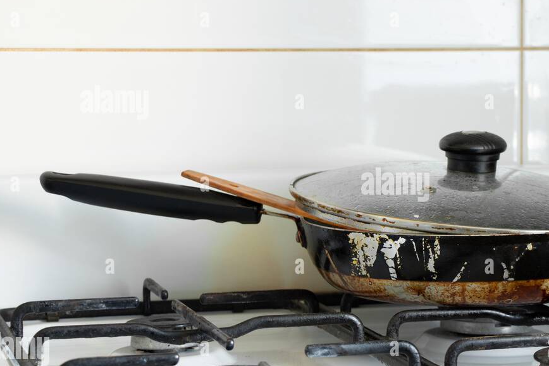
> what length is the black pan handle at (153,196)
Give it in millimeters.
163
